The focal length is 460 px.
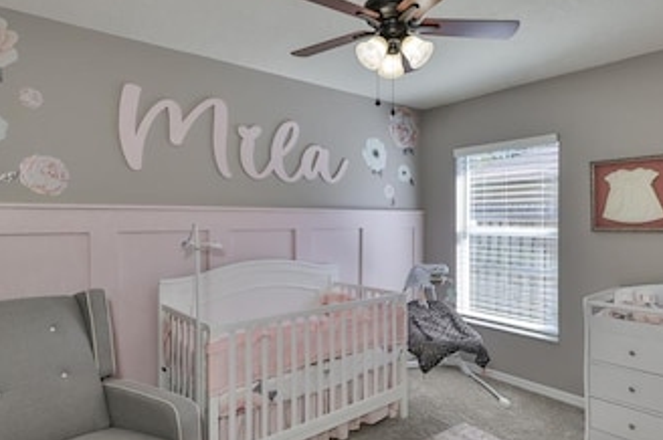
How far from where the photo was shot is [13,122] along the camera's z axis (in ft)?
8.50

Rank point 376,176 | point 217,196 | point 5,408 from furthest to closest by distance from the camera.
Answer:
point 376,176 > point 217,196 > point 5,408

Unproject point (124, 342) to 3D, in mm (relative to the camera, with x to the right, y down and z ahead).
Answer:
(-1069, 666, 2809)

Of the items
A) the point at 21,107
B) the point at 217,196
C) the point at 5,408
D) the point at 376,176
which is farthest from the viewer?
the point at 376,176

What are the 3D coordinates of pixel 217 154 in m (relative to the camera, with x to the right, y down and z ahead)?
(-0.66, -0.42, 3.11)

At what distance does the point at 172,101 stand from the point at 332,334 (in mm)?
1659

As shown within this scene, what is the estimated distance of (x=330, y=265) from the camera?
3.51 meters

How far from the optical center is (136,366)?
2848mm

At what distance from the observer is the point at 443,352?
9.38 feet

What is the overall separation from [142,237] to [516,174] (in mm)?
2557

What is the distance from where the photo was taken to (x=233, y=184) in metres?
3.19

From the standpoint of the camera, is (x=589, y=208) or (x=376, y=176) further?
(x=376, y=176)

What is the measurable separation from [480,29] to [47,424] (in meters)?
2.21

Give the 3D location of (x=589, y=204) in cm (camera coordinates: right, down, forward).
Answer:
(177, -10, 284)

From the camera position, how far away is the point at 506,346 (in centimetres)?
341

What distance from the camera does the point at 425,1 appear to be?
149cm

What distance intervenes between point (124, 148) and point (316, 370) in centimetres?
163

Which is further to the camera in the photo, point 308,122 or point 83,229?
point 308,122

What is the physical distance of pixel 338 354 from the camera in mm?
2648

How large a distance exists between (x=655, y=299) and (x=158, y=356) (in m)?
2.90

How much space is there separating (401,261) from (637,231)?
1.90 m

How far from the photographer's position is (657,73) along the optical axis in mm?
2431
